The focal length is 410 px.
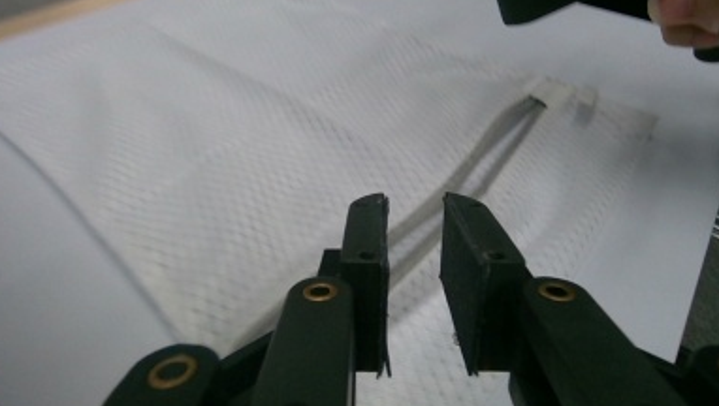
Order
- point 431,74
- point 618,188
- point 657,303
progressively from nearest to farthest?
point 657,303, point 618,188, point 431,74

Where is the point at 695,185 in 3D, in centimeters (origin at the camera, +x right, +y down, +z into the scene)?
(19.4, -1.0, 22.7)

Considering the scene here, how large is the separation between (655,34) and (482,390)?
1.178 feet

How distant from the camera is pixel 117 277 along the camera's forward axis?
0.196 meters

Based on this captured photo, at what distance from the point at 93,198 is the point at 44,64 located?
0.554ft

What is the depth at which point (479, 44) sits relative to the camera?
33.8cm

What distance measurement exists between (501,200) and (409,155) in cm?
6.1

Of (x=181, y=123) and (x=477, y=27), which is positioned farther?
(x=477, y=27)

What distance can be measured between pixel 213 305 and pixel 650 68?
0.353 meters

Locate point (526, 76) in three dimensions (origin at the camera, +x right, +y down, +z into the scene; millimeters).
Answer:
(126, -96, 304)

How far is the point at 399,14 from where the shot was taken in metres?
0.376

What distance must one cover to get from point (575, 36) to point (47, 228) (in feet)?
1.318

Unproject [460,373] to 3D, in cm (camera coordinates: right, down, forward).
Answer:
(4.1, 6.9, 16.2)

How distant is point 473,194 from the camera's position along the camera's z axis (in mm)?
226

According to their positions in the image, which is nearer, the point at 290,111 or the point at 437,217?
the point at 437,217

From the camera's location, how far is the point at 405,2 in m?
0.392

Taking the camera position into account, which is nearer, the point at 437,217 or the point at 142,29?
the point at 437,217

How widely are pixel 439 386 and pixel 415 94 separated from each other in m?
0.199

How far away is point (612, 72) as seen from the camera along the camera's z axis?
30.7 cm

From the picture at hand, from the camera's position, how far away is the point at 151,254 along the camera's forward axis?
204 mm

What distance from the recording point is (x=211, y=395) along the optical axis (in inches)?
2.21

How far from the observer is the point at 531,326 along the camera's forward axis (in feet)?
0.212

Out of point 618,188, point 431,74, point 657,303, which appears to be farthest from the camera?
point 431,74
